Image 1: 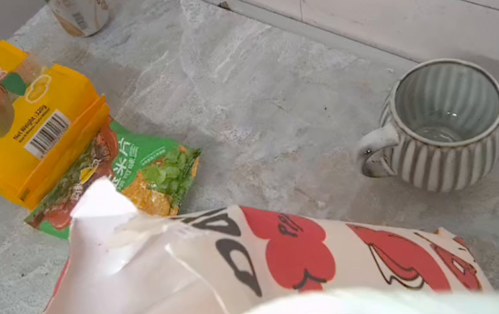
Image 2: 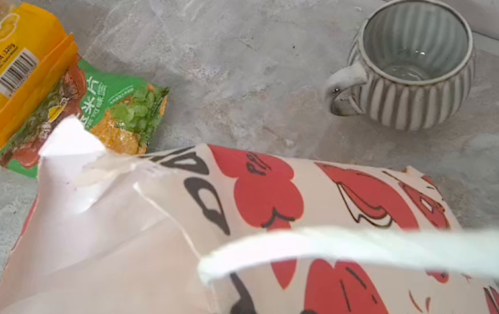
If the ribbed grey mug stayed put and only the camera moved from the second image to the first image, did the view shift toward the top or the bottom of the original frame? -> the top
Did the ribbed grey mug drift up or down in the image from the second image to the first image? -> down
